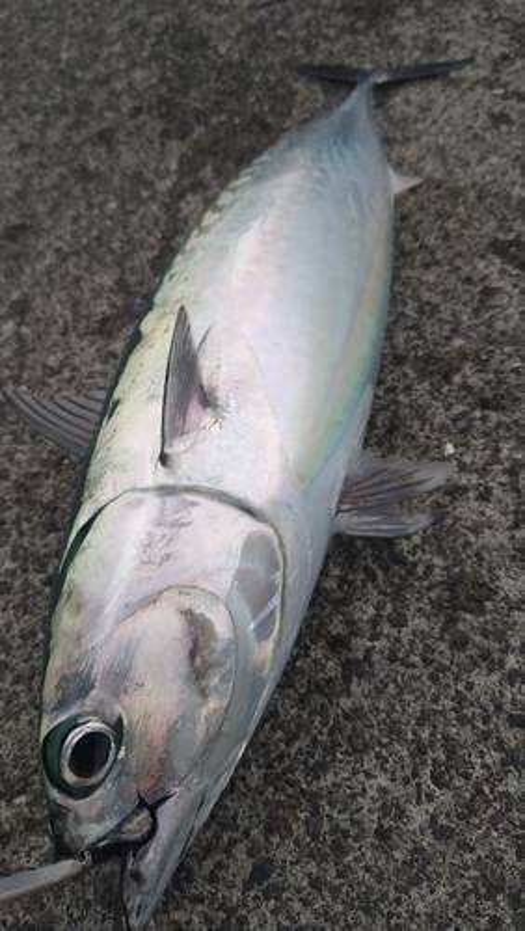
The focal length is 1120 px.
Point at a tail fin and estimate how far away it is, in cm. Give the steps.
Pixel: (382, 73)
Edges: (302, 73), (471, 62)
Size in pixels = sqrt((471 - 302)^2 + (73 - 62)^2) = 169 px
Actual size: about 8.5 cm
Depth = focal length * actual size / size in pixels = 1120 * 8.5 / 169 = 56.3 cm
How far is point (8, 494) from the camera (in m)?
0.467
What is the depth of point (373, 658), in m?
0.404
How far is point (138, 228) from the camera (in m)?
0.543
